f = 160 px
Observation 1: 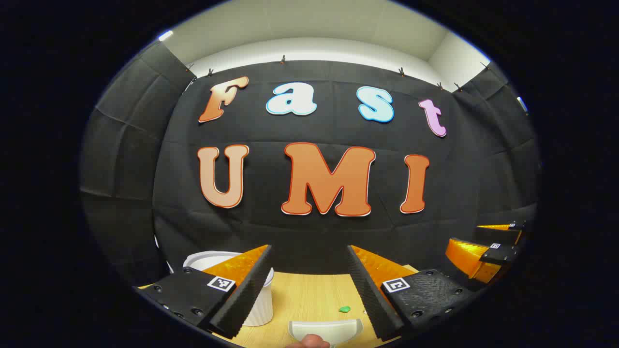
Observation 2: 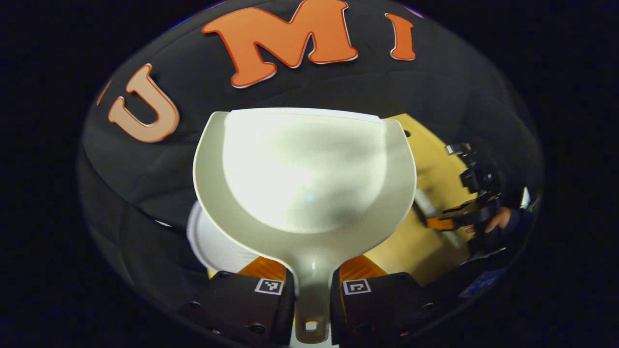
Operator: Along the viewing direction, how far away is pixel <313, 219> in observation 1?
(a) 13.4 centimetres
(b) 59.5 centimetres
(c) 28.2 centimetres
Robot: b
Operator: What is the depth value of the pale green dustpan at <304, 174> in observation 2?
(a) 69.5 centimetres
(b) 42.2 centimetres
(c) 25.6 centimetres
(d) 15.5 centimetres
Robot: d
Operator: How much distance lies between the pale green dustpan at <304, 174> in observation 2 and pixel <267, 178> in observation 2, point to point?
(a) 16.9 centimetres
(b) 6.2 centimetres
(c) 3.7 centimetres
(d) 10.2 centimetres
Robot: c
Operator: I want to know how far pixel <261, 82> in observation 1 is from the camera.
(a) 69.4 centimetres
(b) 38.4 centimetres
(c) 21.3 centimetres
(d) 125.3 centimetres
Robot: a
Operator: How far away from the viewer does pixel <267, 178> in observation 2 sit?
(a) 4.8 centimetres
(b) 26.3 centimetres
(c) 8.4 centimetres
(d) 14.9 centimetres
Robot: d
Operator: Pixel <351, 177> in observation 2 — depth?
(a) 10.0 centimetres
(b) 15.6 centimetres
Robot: b
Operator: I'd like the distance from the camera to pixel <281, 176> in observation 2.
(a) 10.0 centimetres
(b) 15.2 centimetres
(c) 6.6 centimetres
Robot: b
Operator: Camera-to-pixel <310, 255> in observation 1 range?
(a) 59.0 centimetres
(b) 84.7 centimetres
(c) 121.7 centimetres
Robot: a
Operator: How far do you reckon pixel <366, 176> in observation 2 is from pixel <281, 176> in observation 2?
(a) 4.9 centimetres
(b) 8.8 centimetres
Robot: b
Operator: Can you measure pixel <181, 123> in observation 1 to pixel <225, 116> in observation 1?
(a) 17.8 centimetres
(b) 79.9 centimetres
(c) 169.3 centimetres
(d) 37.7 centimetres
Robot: d
